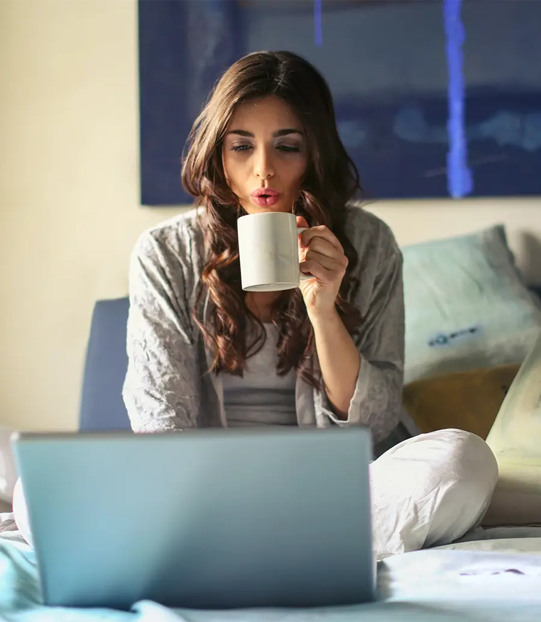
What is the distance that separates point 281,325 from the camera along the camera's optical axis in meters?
1.55

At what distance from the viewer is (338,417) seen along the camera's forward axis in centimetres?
151

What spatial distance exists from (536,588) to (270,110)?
3.14 ft

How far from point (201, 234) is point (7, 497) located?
0.61 meters

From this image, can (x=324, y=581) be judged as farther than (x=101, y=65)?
No

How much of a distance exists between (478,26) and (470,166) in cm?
37

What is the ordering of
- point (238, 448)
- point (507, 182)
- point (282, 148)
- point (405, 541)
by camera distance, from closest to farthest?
1. point (238, 448)
2. point (405, 541)
3. point (282, 148)
4. point (507, 182)

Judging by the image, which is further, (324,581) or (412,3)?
(412,3)

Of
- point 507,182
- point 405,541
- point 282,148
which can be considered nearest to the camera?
point 405,541

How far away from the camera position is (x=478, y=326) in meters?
1.86

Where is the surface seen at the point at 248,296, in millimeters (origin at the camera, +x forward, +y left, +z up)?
(1578, 42, 28)

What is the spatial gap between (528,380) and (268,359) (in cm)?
48

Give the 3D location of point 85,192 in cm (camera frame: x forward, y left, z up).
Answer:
(230, 52, 34)

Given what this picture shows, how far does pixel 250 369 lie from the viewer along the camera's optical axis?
61.0 inches

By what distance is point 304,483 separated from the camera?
0.68 m

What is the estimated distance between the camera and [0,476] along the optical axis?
1500mm

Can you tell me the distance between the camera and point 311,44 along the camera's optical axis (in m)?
2.20

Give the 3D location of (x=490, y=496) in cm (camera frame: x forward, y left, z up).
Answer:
(109, -29, -25)

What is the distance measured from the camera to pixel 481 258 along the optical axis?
6.49ft

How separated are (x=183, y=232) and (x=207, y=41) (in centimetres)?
85

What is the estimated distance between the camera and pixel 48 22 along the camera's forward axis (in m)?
2.30

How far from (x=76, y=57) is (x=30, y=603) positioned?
1837 mm

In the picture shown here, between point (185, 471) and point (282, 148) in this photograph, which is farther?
point (282, 148)
